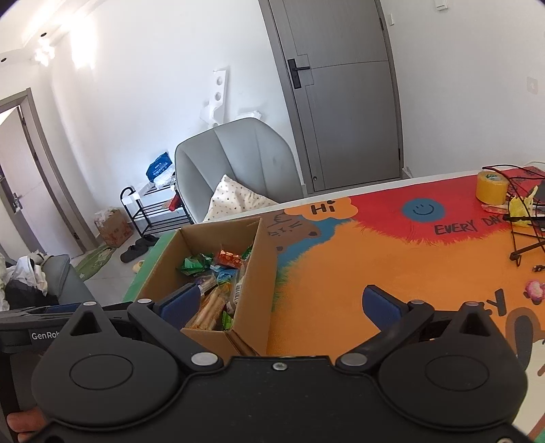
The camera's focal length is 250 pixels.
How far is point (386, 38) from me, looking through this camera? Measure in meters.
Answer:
I'd estimate 1.4 meters.
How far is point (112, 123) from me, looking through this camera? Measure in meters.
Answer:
I'd estimate 1.8 meters.
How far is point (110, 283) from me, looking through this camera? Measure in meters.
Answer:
I'd estimate 1.7 meters.
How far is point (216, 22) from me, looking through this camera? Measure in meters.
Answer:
I'd estimate 1.4 meters.
